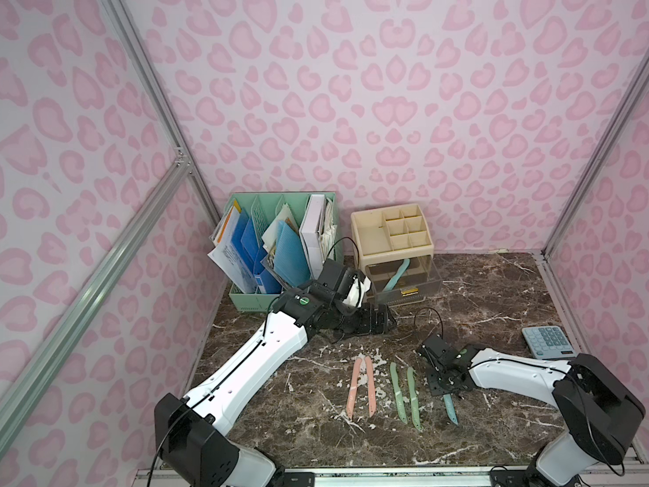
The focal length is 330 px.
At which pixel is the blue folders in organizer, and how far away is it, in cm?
(249, 252), 99.7 cm
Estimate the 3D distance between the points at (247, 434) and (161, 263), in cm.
50.2
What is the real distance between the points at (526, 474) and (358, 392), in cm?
43.0
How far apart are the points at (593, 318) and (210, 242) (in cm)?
118.1
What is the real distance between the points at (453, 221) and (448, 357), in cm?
60.4
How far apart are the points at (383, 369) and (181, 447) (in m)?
0.575
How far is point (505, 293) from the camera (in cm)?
111.8
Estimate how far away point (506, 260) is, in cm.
121.8
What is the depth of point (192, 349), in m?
1.010
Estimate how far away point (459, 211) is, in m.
1.138
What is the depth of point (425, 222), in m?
0.930
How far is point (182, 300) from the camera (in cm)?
98.0
